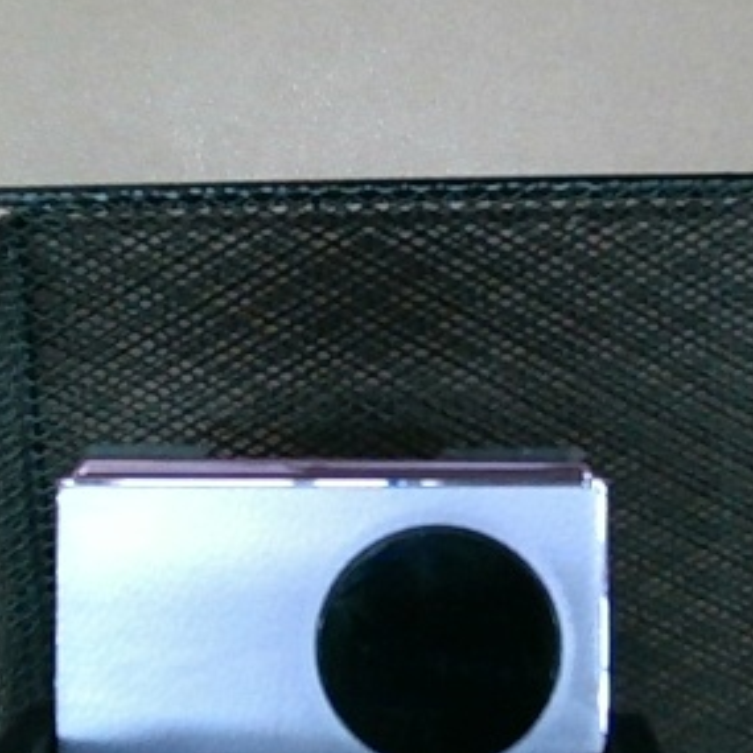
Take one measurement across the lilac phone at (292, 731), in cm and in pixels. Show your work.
Physical size ≈ 7.4 cm
Endpoints: (56, 731), (609, 731)
Size in pixels = 609 − 56 = 553 px
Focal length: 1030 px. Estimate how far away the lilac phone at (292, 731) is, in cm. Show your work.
Depth = focal length × physical size / size in pixels = 1030 × 7.4 / 553 = 13.8 cm
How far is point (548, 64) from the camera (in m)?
0.241
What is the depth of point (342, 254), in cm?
24.4
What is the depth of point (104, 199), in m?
0.212
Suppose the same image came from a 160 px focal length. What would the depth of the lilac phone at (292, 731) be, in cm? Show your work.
Depth = focal length × physical size / size in pixels = 160 × 7.4 / 553 = 2.1 cm
